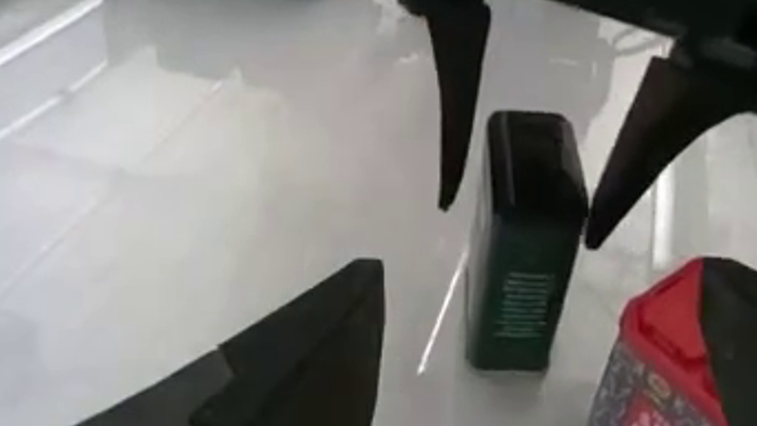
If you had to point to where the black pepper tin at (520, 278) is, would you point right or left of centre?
Right
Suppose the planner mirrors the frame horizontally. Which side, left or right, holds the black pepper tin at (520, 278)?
Left
